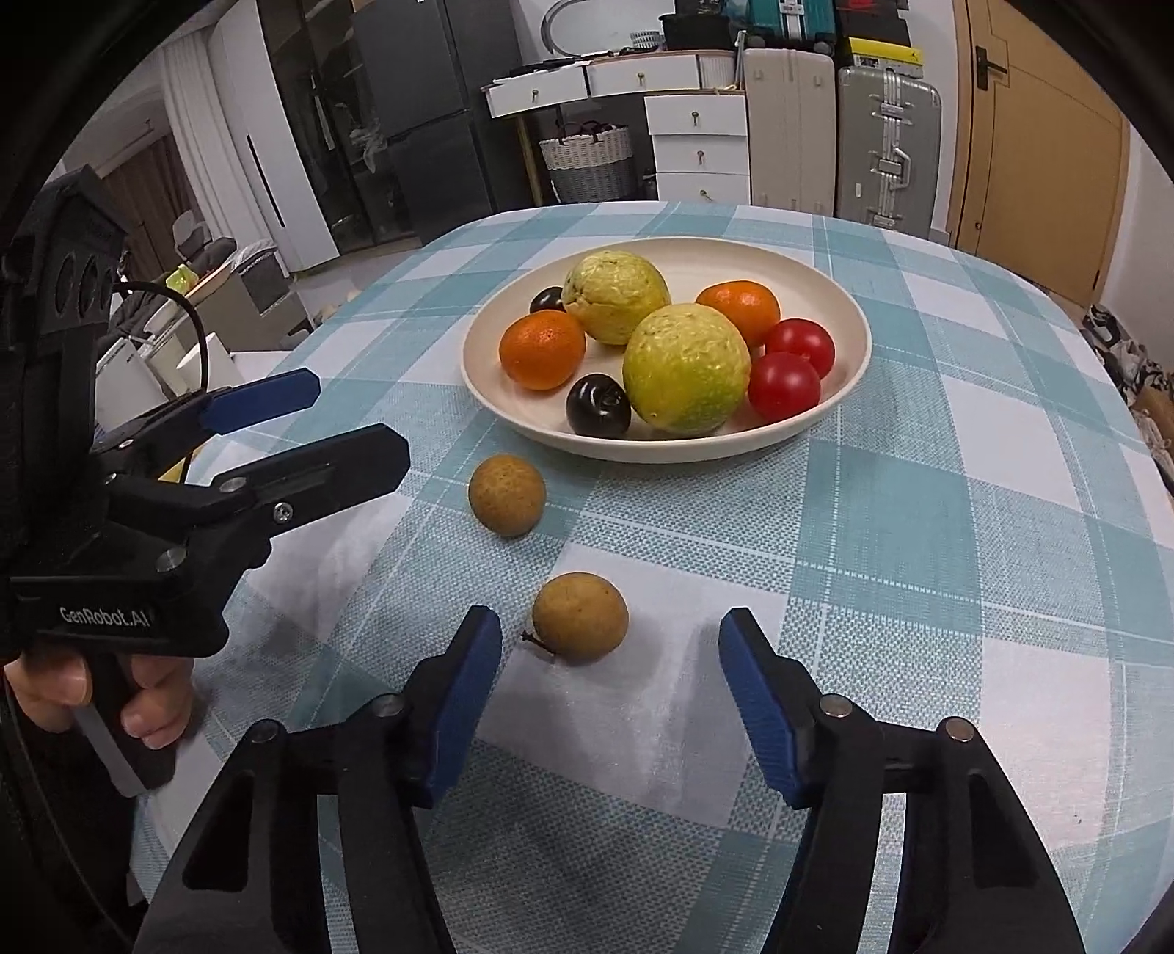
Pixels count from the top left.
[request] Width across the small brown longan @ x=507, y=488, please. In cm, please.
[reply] 2.7
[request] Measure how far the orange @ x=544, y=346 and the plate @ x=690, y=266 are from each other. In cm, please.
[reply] 13.9
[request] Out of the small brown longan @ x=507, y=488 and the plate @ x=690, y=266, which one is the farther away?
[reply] plate
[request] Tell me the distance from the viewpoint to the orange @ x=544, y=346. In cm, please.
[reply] 18.0
